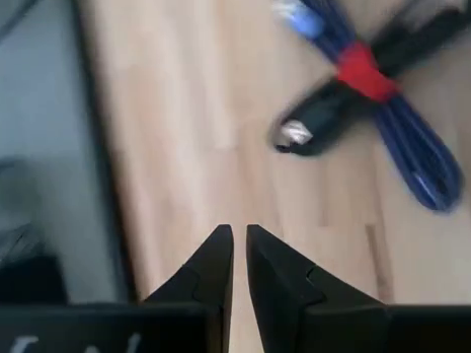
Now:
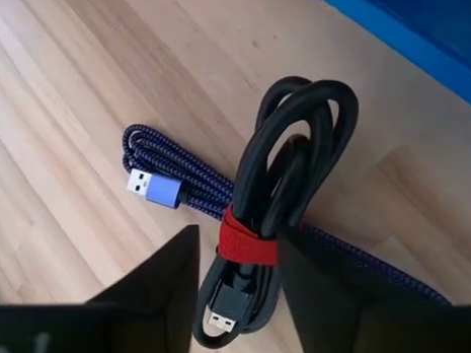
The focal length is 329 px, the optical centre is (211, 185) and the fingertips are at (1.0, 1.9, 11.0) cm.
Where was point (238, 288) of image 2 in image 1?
[329, 104]
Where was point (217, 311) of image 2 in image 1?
[301, 122]
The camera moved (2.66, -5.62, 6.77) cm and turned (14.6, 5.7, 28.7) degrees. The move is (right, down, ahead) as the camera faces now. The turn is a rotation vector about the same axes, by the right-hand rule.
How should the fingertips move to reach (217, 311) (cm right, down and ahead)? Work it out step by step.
Same point in image 1: (301, 122)
Lens distortion: small
Without the rotation = (301, 122) rotated by (-14.6, -5.7, -28.7) degrees = (247, 178)
Disparity in y = 178 - 311 = -133 px
Pixels from centre = 178 - 185 = -7 px
Depth = (focal length * move down - pixels from centre * move ahead) / disparity = (329 * (-5.62) - (-7) * 6.77) / (-133) = (-1848.98 - (-47.39)) / (-133) = -1801.59 / (-133) = 13.5 cm
Right of the camera = (x - centre x) * depth / focal length = (217 - 211) * 13.5 / 329 = 0.2 cm
Down from the camera = (y - centre y) * depth / focal length = (311 - 185) * 13.5 / 329 = 5.2 cm
From the fingertips = (right, down, depth) - fingertips = (0.2, 5.2, 13.5) - (1.0, 1.9, 11.0) = (-0.8, 3.3, 2.5) cm
If I closed now, would that point be between the fingertips? no
